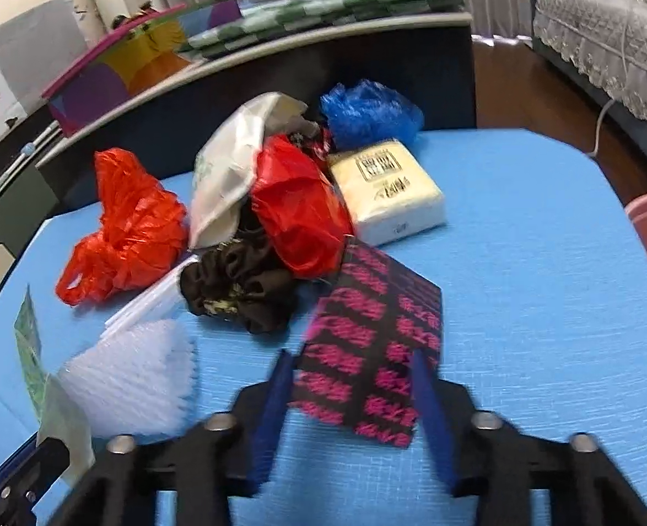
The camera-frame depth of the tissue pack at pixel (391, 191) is 0.180 m.
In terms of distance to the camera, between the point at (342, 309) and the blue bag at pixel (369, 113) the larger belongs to the blue bag at pixel (369, 113).
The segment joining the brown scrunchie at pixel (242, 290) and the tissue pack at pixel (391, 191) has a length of 0.095 m.
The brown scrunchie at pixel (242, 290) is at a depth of 0.163 m.
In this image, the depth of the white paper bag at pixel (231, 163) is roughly 0.182 m.
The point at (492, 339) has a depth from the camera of 0.134 m.
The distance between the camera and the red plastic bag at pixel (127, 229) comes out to 0.206 m.
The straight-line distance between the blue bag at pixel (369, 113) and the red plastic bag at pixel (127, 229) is 0.181 m.
